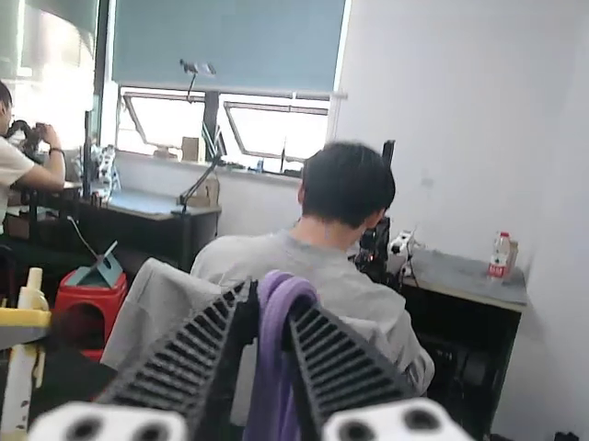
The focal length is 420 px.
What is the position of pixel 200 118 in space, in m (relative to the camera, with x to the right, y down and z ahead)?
(-0.555, -0.604, 2.577)

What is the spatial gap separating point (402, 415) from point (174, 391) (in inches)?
1.78

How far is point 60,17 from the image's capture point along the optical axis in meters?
2.552

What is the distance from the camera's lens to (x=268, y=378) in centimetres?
11.9

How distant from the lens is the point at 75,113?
2.683 m

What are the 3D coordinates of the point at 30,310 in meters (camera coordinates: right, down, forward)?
(-0.138, 0.051, 0.221)

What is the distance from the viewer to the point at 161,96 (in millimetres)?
2656

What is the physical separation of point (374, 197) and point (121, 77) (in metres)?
2.507

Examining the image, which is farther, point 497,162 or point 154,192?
point 154,192

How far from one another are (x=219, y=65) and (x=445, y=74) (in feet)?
4.230

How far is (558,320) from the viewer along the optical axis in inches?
64.96

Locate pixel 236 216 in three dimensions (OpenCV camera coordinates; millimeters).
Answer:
(-329, 9, 2595)

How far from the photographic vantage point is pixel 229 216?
8.579 ft

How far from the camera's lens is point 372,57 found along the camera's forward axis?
2.081 metres

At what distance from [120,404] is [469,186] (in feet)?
6.827

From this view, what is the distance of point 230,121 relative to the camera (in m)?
2.492

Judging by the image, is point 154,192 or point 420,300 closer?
point 420,300

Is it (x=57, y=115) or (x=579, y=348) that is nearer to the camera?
(x=579, y=348)

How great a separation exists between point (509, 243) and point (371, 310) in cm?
127.2

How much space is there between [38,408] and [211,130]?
2084 millimetres

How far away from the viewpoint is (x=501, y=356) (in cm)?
179.1
